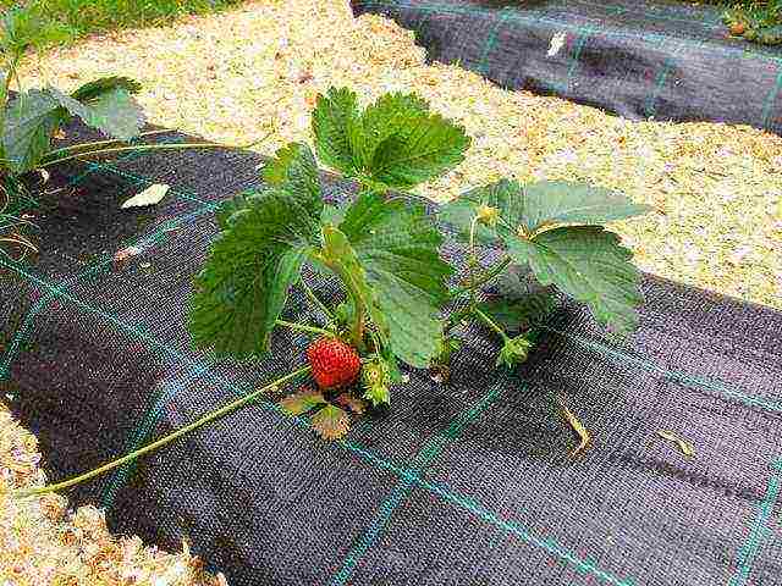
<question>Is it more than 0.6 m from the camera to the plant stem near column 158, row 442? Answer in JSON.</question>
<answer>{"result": true}</answer>
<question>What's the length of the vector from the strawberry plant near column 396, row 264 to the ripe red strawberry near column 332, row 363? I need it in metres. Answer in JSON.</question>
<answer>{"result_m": 0.094}</answer>
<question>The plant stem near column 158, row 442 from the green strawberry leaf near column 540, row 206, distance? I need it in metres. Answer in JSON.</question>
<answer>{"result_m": 0.270}</answer>
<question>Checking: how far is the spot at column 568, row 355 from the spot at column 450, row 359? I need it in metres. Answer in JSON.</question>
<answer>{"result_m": 0.074}</answer>
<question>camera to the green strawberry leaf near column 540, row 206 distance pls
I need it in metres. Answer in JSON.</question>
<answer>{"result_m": 0.690}</answer>
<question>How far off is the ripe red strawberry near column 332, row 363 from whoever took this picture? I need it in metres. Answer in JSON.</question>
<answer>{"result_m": 0.691}</answer>
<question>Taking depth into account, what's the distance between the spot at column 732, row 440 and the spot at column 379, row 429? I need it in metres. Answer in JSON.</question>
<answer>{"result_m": 0.205}</answer>
